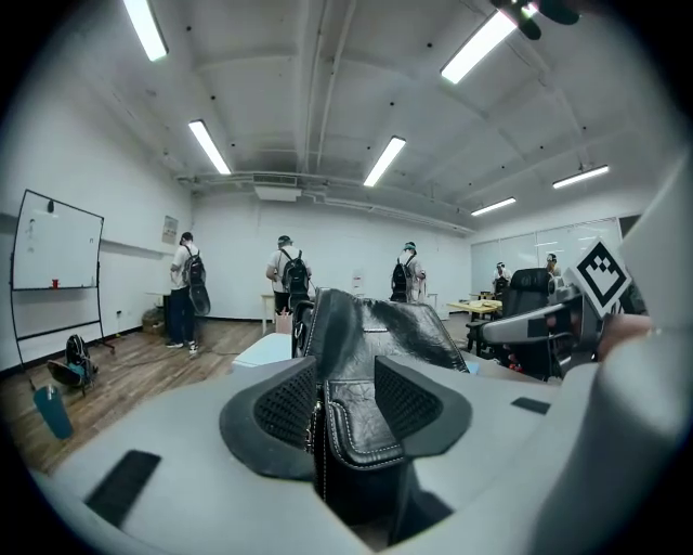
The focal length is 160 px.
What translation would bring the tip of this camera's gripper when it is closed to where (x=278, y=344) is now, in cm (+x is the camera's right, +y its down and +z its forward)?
(-25.1, 18.6, 41.6)

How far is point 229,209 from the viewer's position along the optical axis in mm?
3399

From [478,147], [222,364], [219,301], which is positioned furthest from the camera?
[219,301]

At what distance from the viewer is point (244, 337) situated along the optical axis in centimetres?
250.2

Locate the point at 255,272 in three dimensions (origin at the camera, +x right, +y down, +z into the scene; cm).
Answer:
(-217.9, -8.9, 352.9)

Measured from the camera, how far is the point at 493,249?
13.745 ft

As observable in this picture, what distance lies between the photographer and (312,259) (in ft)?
12.83

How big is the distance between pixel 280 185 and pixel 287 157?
2.057 feet

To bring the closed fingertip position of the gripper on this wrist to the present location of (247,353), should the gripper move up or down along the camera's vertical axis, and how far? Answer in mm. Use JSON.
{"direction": "down", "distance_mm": 175}

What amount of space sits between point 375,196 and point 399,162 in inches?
44.58

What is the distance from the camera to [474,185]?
3.61m

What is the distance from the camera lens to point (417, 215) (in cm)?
393.3

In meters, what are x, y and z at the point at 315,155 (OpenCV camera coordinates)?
(-0.673, -2.515, 2.913)

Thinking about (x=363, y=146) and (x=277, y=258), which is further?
(x=363, y=146)

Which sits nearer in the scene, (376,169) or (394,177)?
(376,169)

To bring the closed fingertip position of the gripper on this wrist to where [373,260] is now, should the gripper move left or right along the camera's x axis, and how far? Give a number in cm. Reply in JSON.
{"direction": "right", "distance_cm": 65.7}

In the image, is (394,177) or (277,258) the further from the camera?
(394,177)

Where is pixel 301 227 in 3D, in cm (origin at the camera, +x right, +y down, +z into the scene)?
(-114.6, -121.9, 385.9)

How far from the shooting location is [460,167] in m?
3.07

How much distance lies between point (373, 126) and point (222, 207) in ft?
12.72

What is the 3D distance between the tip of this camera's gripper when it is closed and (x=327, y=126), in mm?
3456

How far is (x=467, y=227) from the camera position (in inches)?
191.72

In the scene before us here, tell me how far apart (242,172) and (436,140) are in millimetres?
3858

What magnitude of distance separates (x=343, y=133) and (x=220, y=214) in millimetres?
3412

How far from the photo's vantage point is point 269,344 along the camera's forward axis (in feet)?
1.67

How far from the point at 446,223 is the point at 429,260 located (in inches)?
47.89

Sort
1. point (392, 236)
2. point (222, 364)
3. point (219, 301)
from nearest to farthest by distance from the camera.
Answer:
point (222, 364) → point (219, 301) → point (392, 236)
